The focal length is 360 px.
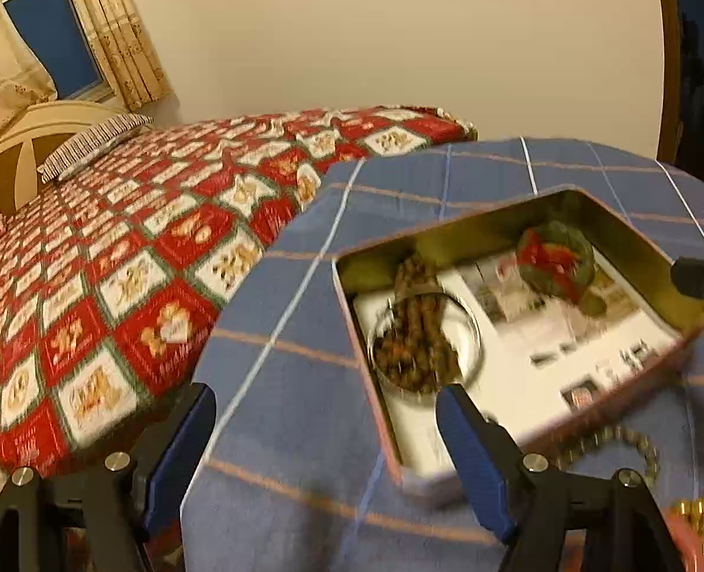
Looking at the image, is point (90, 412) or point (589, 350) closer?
point (589, 350)

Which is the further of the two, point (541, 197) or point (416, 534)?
point (541, 197)

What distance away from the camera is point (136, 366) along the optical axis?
26.8 cm

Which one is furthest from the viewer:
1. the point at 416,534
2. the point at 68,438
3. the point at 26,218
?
the point at 26,218

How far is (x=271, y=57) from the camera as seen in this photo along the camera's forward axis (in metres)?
1.696

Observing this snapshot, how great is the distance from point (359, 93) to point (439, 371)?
1.701 m

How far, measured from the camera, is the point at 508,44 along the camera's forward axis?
1.012 meters

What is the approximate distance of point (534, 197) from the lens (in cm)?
23.4

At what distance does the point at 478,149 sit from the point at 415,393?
313 millimetres

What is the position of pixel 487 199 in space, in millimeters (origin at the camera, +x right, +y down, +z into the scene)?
(129, -81, 318)

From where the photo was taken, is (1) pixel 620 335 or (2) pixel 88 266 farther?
(2) pixel 88 266

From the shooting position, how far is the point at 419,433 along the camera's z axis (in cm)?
17.4

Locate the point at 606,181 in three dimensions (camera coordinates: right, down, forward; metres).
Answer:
(0.277, -0.112, 0.306)

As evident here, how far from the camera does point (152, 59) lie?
5.249 ft

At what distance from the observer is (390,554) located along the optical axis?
127mm

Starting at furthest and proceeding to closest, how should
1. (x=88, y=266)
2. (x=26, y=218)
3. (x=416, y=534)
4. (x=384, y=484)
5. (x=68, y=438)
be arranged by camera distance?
(x=26, y=218) → (x=88, y=266) → (x=68, y=438) → (x=384, y=484) → (x=416, y=534)

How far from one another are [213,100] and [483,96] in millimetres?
1773

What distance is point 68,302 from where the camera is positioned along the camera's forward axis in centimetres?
33.9

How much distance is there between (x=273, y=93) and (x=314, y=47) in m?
0.486

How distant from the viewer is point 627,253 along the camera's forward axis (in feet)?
0.650

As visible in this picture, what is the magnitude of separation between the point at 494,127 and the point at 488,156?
1.148m

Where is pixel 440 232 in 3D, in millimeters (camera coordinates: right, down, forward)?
(60, -36, 236)

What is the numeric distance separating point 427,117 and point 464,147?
0.742ft
